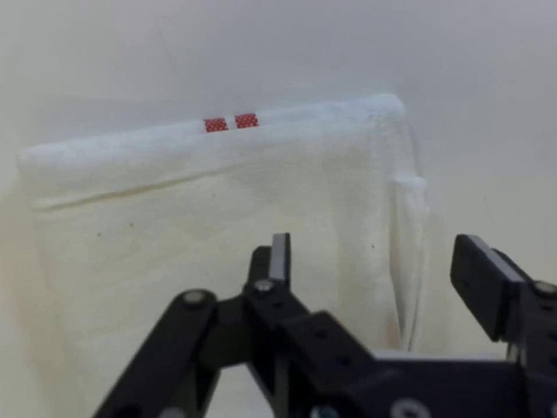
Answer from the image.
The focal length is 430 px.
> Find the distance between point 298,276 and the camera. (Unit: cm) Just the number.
20.9
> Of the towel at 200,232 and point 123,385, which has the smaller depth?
point 123,385
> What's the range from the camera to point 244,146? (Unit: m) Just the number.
0.196
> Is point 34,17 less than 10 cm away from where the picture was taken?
No.
